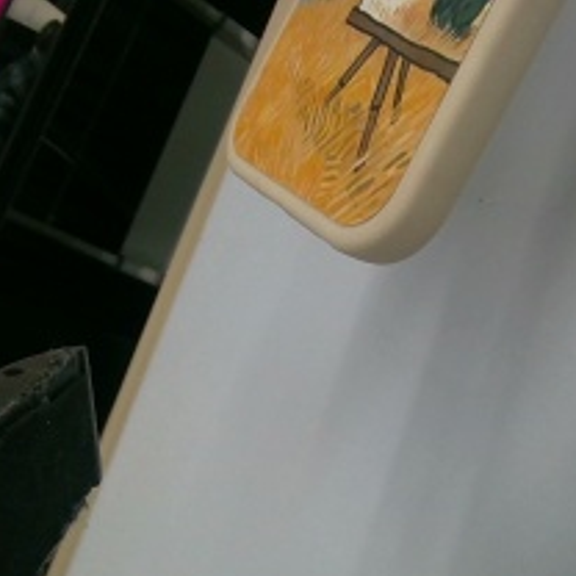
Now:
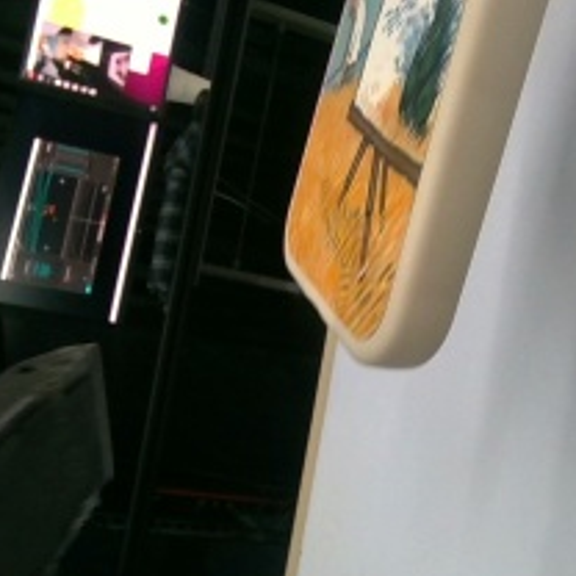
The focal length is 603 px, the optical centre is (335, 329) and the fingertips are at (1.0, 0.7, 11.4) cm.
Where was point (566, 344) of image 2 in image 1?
[428, 330]
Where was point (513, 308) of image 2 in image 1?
[378, 292]
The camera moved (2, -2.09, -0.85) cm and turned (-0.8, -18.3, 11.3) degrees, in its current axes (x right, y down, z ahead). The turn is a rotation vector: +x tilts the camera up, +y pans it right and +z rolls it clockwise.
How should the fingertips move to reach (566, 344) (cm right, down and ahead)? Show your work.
Same point in image 1: (428, 330)
Lens distortion: small
Without the rotation = (428, 330) rotated by (0.8, 18.3, -11.3) degrees = (639, 280)
Shift in x = 639 - 566 = 73 px
Pixels from centre = 639 - 335 = 304 px
Depth = (focal length × move right - pixels from centre × move ahead) / shift = (603 × 2 - 304 × (-0.85)) / 73 = (1206 - (-258.4)) / 73 = 1464.4 / 73 = 20.1 cm
Right of the camera = (x - centre x) × depth / focal length = (566 - 335) × 20.1 / 603 = 7.7 cm
Down from the camera = (y - centre y) × depth / focal length = (344 - 329) × 20.1 / 603 = 0.5 cm
Offset = (right, down, depth) - fingertips = (7.7, 0.5, 20.1) - (1.0, 0.7, 11.4) = (6.7, -0.2, 8.7) cm
Would the fingertips close on that exact spot? no
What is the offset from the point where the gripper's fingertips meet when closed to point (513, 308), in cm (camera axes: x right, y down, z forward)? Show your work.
Same point in image 1: (378, 292)
Lens distortion: small
Without the rotation = (378, 292) rotated by (0.8, 18.3, -11.3) degrees = (572, 252)
Shift in x = 572 - 513 = 59 px
Pixels from centre = 572 - 335 = 237 px
Depth = (focal length × move right - pixels from centre × move ahead) / shift = (603 × 2 - 237 × (-0.85)) / 59 = (1206 - (-201.45)) / 59 = 1407.45 / 59 = 23.9 cm
Right of the camera = (x - centre x) × depth / focal length = (513 - 335) × 23.9 / 603 = 7.1 cm
Down from the camera = (y - centre y) × depth / focal length = (308 - 329) × 23.9 / 603 = -0.8 cm
Offset = (right, down, depth) - fingertips = (7.1, -0.8, 23.9) - (1.0, 0.7, 11.4) = (6.1, -1.5, 12.5) cm
Would the fingertips close on that exact spot? no
